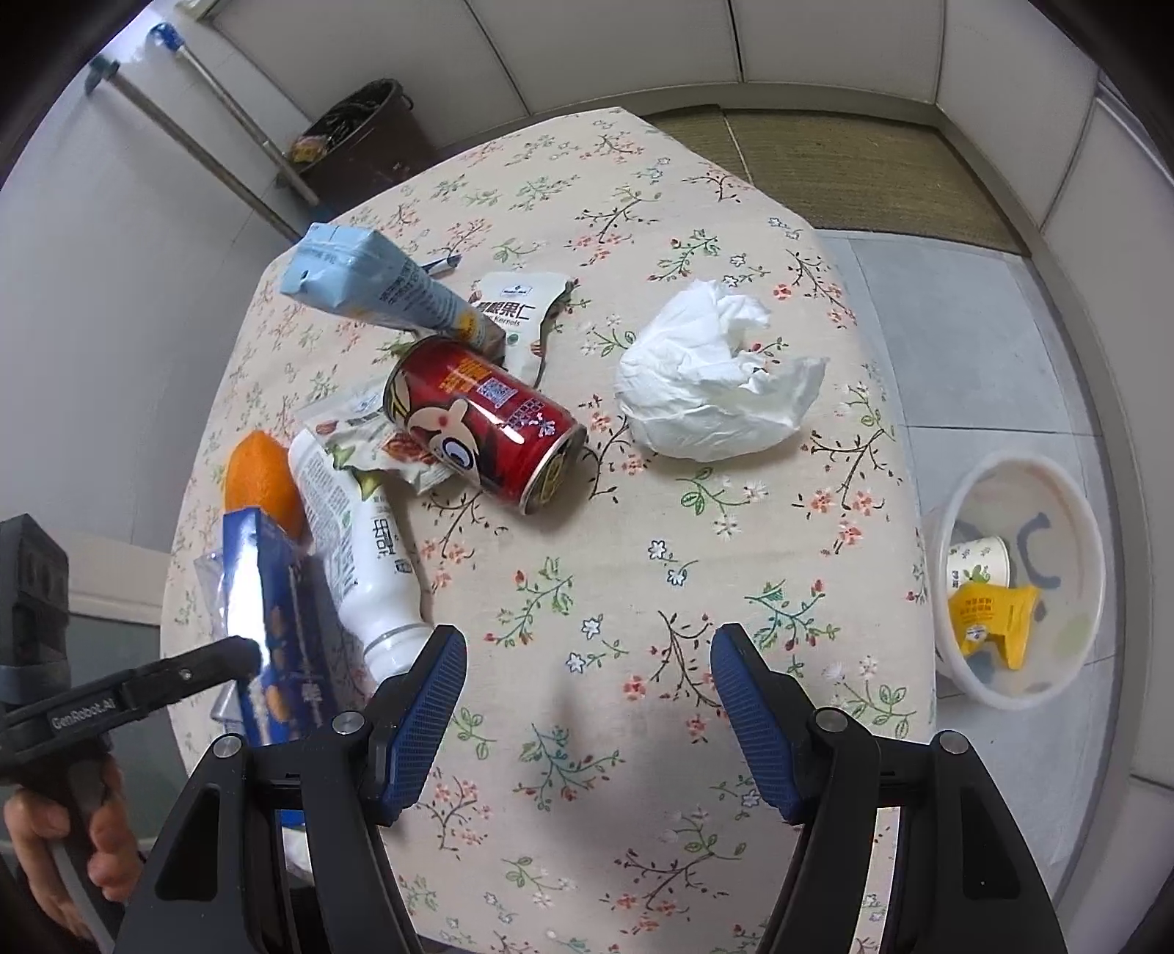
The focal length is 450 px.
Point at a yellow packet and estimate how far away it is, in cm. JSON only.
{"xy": [976, 601], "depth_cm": 28.1}
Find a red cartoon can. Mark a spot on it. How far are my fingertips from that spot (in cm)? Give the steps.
Where the fingertips would meet: at (593, 640), depth ≈ 12.9 cm
Red cartoon can: at (507, 439), depth ≈ 17.4 cm
Forward = object depth - fingertip depth = 17.4 - 12.9 = 4.5 cm
Right of the fingertips ≈ -3.4 cm
Down from the fingertips ≈ -6.7 cm
Straight-line distance = √(forward² + right² + down²) = √(4.5² + (-3.4)² + (-6.7)²) = 8.8 cm
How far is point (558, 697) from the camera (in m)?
0.197
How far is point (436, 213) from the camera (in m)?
0.308
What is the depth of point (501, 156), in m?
0.309
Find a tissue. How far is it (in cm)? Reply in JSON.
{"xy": [695, 395], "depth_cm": 16.3}
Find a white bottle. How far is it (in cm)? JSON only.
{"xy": [373, 581], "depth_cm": 19.7}
